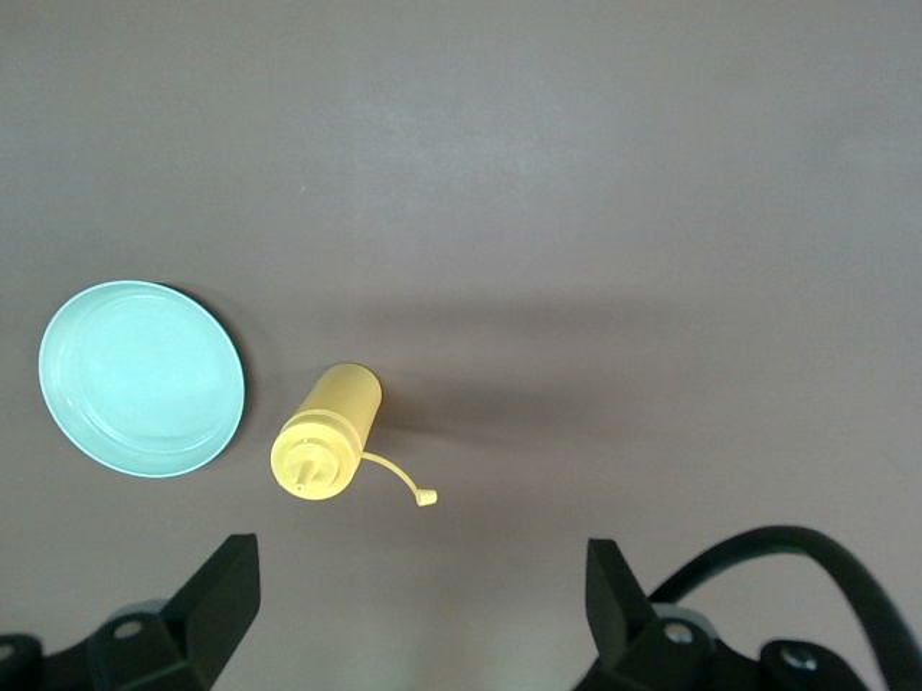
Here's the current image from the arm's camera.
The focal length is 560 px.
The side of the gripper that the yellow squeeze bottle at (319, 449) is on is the left.
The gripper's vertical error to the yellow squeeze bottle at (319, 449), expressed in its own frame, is 4 centimetres down.
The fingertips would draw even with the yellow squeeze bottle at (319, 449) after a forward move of 23 centimetres.
